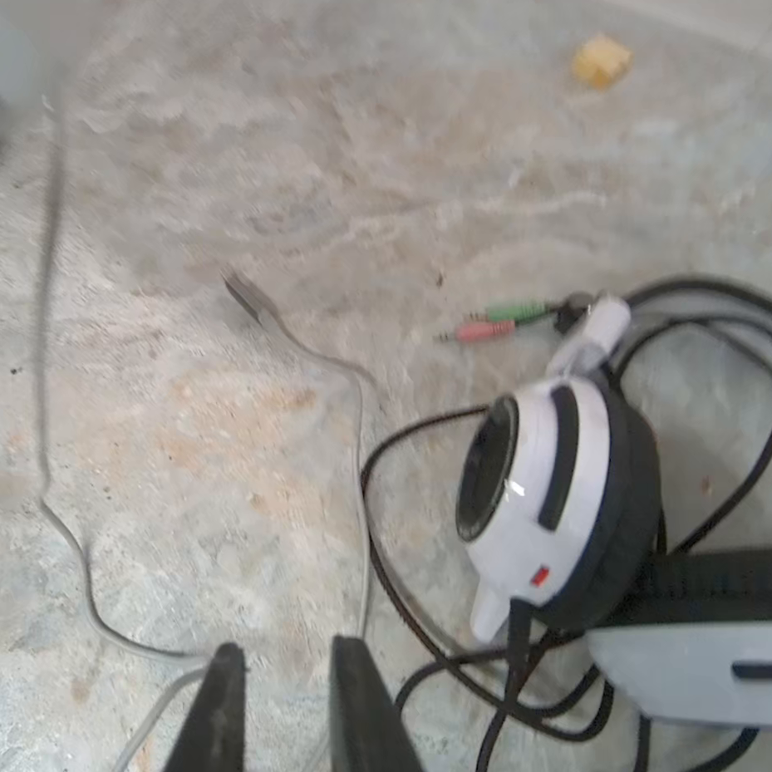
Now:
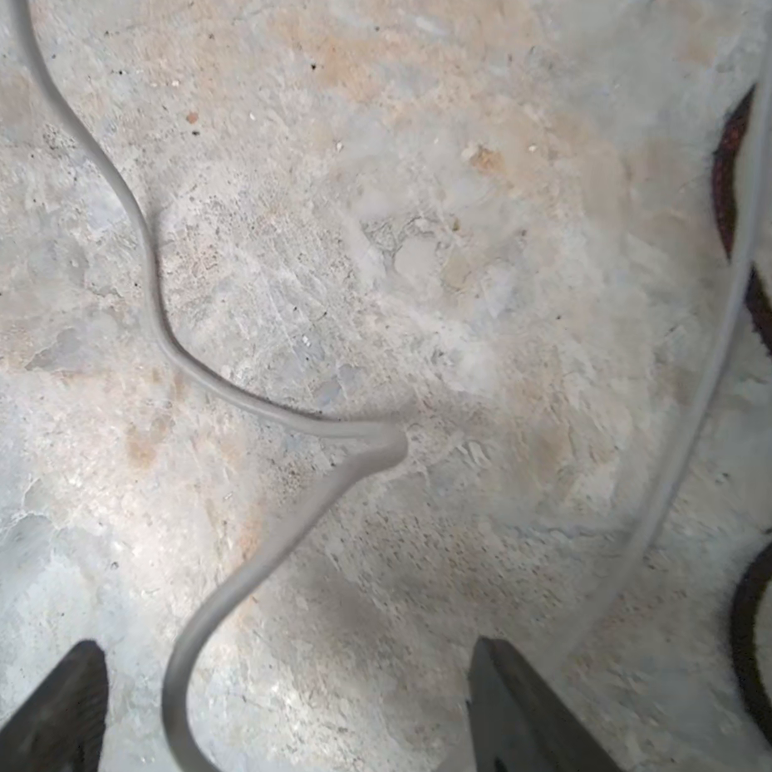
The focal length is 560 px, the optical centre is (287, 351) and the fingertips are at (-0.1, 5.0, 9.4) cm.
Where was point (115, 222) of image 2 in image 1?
[63, 552]
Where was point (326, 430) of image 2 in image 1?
[186, 661]
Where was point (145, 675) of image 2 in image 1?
out of view
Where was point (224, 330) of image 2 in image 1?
[128, 609]
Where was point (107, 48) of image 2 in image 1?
[59, 453]
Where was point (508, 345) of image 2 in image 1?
[275, 598]
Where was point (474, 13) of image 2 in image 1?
[246, 427]
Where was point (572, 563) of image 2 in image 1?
[316, 716]
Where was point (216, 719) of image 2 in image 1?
out of view
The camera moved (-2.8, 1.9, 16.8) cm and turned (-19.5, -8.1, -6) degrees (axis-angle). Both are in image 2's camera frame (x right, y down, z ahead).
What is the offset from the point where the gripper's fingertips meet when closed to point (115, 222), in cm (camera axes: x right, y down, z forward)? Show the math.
In image 1: (63, 552)
Lens distortion: small, but non-square pixels can throw off triangulation
Depth ~ 17.3 cm
Right of the camera ~ -5.3 cm
Down from the camera ~ -3.8 cm
Offset = (right, down, depth) - fingertips = (-5.3, -3.8, 17.3) - (-0.1, 5.0, 9.4) = (-5.2, -8.8, 7.9) cm
If I closed now, would that point be between the fingertips? no
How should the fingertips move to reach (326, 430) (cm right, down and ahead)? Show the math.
In image 1: (186, 661)
Lens distortion: small
Corrected for the turn = (186, 661) rotated by (19.5, 8.1, 6) degrees = (255, 435)
Disparity in x = 255 - 326 = -71 px
Pixels from centre = 255 - 287 = -32 px
Depth = (focal length * move right - pixels from centre * move ahead) / disparity = (560 * (-2.8) - (-32) * 16.8) / (-71) = (-1568 - (-537.6)) / (-71) = -1030.4 / (-71) = 14.5 cm
Right of the camera = (x - centre x) * depth / focal length = (326 - 287) * 14.5 / 560 = 1.0 cm
Down from the camera = (y - centre y) * depth / focal length = (430 - 351) * 14.5 / 560 = 2.0 cm
Offset = (right, down, depth) - fingertips = (1.0, 2.0, 14.5) - (-0.1, 5.0, 9.4) = (1.1, -3.0, 5.1) cm
If I closed now, would that point be between the fingertips? no
